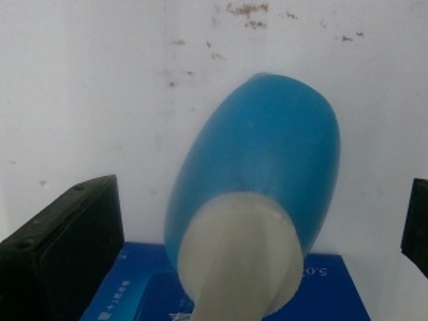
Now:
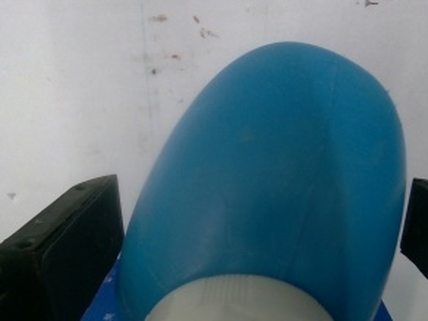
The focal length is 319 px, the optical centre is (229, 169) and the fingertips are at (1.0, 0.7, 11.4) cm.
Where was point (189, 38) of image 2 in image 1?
[202, 59]
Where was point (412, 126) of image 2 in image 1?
[378, 137]
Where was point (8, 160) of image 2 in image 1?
[42, 152]
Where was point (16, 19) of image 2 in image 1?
[62, 37]
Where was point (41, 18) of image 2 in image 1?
[83, 37]
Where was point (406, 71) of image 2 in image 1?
[375, 93]
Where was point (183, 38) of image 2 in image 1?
[198, 59]
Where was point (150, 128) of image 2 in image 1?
[165, 130]
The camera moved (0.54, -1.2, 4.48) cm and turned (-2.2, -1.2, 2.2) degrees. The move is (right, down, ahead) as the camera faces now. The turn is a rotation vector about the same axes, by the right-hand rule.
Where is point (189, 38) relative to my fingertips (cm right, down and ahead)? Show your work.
Same point in image 1: (202, 59)
Lens distortion: small
Corrected for the turn = (202, 59) rotated by (2.2, 1.2, -2.2) degrees = (204, 46)
Shift in x = 204 − 189 = 15 px
Pixels from centre = 204 − 229 = -25 px
Depth = (focal length × move right − pixels from centre × move ahead) / shift = (319 × 0.54 − (-25) × 4.48) / 15 = (172.26 − (-112)) / 15 = 284.26 / 15 = 19.0 cm
Right of the camera = (x − centre x) × depth / focal length = (189 − 229) × 19.0 / 319 = -2.4 cm
Down from the camera = (y − centre y) × depth / focal length = (38 − 169) × 19.0 / 319 = -7.8 cm
From the fingertips = (right, down, depth) − fingertips = (-2.4, -7.8, 19.0) − (1.0, 0.7, 11.4) = (-3.4, -8.5, 7.6) cm
Between the fingers? no
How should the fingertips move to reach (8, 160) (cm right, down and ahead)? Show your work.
Same point in image 1: (42, 152)
Lens distortion: small
Corrected for the turn = (42, 152) rotated by (2.2, 1.2, -2.2) degrees = (50, 147)
Shift in x = 50 − 8 = 42 px
Pixels from centre = 50 − 229 = -179 px
Depth = (focal length × move right − pixels from centre × move ahead) / shift = (319 × 0.54 − (-179) × 4.48) / 42 = (172.26 − (-801.92)) / 42 = 974.18 / 42 = 23.2 cm
Right of the camera = (x − centre x) × depth / focal length = (8 − 229) × 23.2 / 319 = -16.1 cm
Down from the camera = (y − centre y) × depth / focal length = (160 − 169) × 23.2 / 319 = -0.7 cm
From the fingertips = (right, down, depth) − fingertips = (-16.1, -0.7, 23.2) − (1.0, 0.7, 11.4) = (-17.1, -1.4, 11.8) cm
Between the fingers? no
